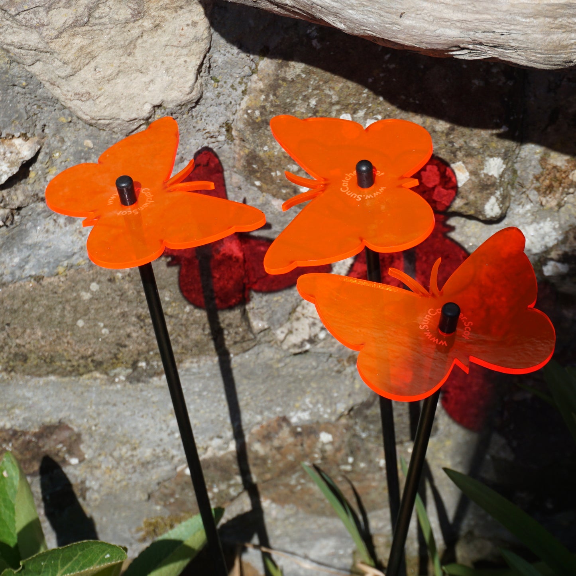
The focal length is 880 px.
**Can you estimate how long the butterfly wing at 166,228 is (inches)? No need to be exact. Digits only.**
3

**Grasp planning: width of the limestone rock at 373,105 (inches)? No need to be exact. Digits only.**
5

**Identify whichever of the orange translucent plastic at 416,319 and the limestone rock at 373,105 lies farther from the camera.**
limestone rock

